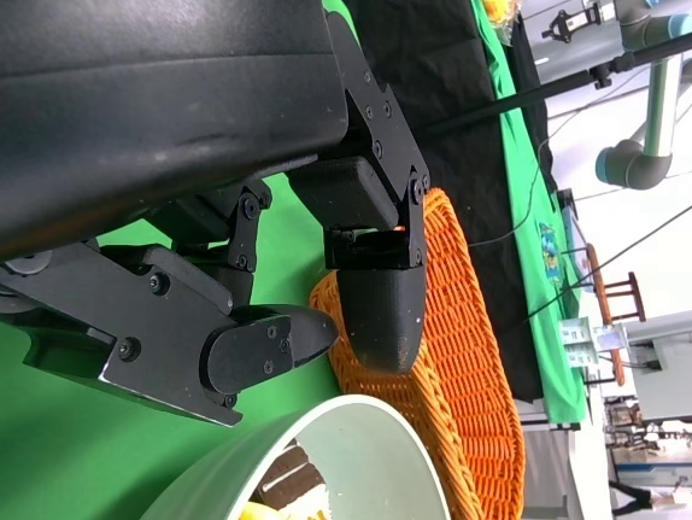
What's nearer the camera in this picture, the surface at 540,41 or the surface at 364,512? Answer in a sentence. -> The surface at 540,41 and the surface at 364,512 differ in depth, and the closer of them is the surface at 364,512.
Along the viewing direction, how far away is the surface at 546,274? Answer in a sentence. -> Relative to the camera, the surface at 546,274 sits at a depth of 0.947 m.
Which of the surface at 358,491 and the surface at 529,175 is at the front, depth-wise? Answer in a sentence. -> Of the surface at 358,491 and the surface at 529,175, nearest the camera position is the surface at 358,491.
